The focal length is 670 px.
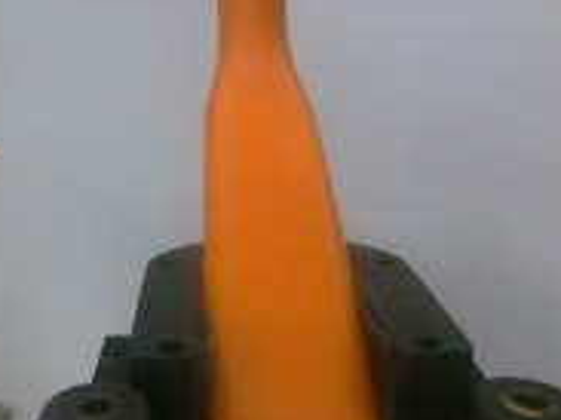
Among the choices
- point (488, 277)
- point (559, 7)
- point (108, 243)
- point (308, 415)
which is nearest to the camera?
point (308, 415)

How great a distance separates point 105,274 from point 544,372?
134 mm

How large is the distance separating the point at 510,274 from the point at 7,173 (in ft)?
0.640

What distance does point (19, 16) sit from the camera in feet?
1.270

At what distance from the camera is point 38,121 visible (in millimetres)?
297

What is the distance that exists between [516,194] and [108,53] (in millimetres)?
212

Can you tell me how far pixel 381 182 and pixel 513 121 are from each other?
58mm

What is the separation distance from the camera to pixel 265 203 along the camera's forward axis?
0.094 m

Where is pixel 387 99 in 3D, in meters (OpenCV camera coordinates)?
(0.042, -0.043, 0.275)

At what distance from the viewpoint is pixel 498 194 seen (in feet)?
0.742

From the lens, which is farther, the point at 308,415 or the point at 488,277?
the point at 488,277

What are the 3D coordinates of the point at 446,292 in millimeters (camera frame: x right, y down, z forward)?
(47, 24, 197)

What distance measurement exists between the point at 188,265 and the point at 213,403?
0.030 meters

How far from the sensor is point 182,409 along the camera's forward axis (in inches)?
2.97

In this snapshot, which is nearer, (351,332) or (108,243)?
(351,332)

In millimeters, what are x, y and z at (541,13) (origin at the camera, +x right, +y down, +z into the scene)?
(113, -85, 311)

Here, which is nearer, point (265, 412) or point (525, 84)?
point (265, 412)

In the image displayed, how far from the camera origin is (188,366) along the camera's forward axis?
7.5 cm

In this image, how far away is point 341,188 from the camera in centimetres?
23.8

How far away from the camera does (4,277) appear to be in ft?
0.727

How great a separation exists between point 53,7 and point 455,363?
373 millimetres

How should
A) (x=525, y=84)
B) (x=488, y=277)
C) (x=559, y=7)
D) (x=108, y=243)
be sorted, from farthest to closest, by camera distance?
(x=559, y=7) → (x=525, y=84) → (x=108, y=243) → (x=488, y=277)

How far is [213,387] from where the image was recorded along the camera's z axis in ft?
0.270
